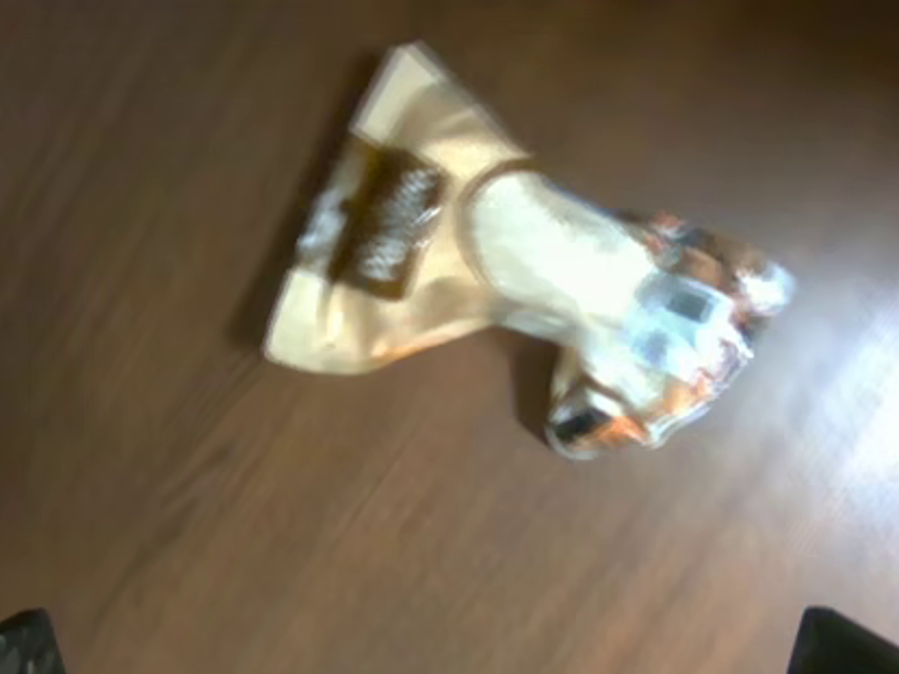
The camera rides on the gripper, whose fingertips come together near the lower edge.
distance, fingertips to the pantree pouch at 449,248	24.6 centimeters.
